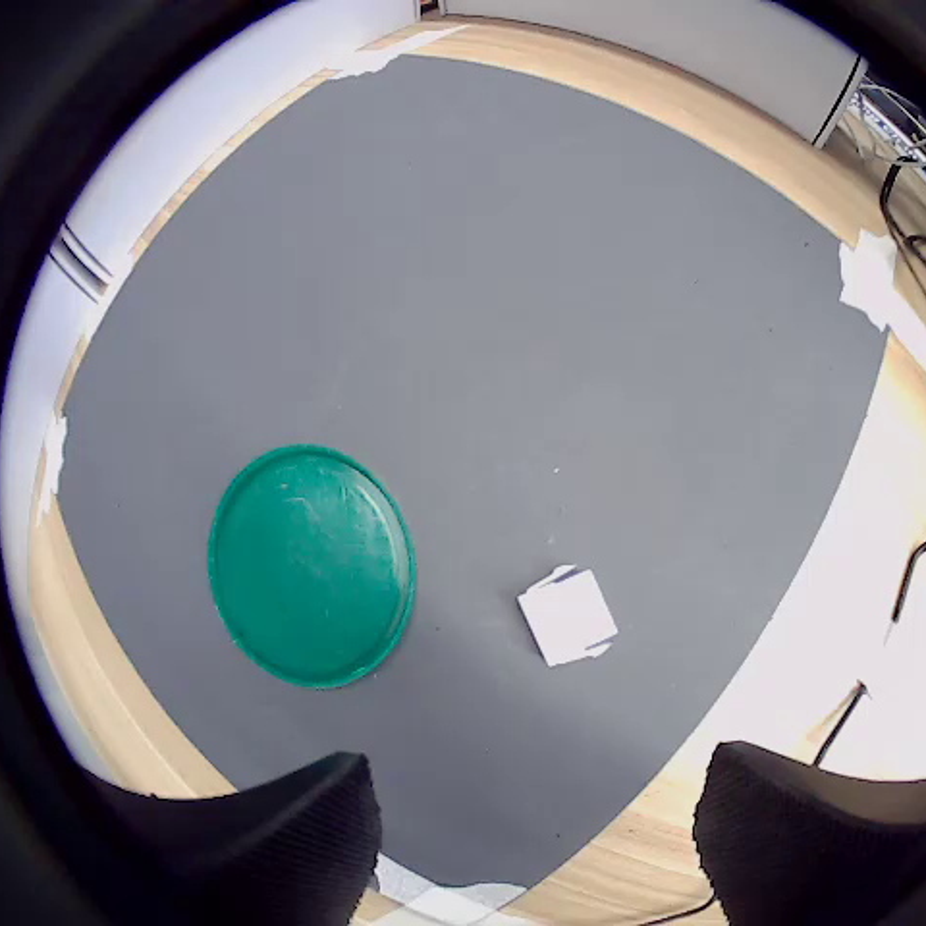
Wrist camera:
- the white terminal @ 568,618 how wide
[1] 14 mm
[2] 24 mm
- 2
- Please report the distance between the lens and the white terminal @ 568,618.
[1] 164 mm
[2] 329 mm
- 1
- Work out how far the green lid @ 309,562 is from the camera's viewpoint.
[1] 172 mm
[2] 303 mm
- 1
- distance camera the mat @ 492,292
[1] 132 mm
[2] 193 mm
- 2
- how far between the white terminal @ 568,618 and the green lid @ 309,562
[1] 89 mm
[2] 48 mm
- 1
